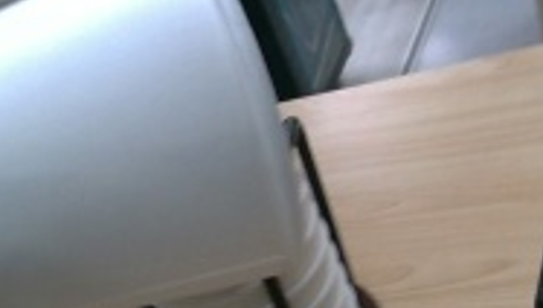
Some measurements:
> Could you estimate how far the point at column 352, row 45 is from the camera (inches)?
99.1 inches
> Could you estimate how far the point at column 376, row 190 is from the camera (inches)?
17.2 inches
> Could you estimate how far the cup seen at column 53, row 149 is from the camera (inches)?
4.7 inches
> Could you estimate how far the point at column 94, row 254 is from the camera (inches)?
5.1 inches
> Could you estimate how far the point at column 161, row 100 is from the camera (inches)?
4.7 inches
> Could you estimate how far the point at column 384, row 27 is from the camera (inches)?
100.6 inches
